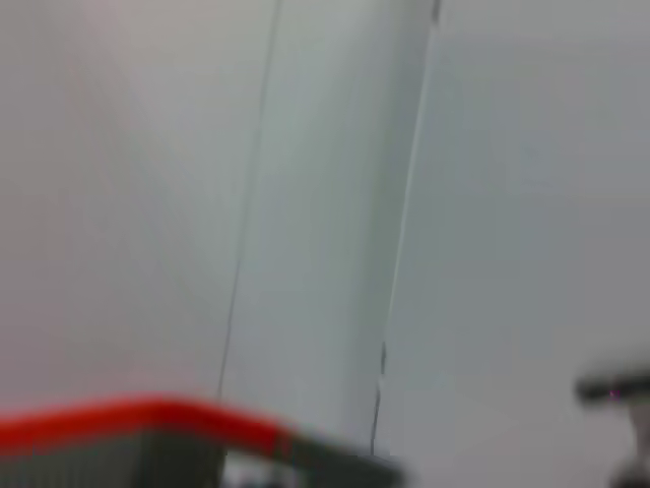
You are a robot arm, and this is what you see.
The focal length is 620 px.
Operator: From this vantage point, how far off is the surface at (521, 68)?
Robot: Around 902 millimetres.
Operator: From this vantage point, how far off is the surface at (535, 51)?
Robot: Around 895 millimetres.
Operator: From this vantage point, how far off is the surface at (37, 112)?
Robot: Around 414 millimetres.
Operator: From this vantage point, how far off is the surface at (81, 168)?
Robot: Around 450 millimetres.
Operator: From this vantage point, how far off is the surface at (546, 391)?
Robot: Around 863 millimetres.
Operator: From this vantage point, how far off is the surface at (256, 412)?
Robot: Around 679 millimetres.
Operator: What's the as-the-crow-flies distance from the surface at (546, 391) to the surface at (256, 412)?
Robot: Around 426 millimetres.
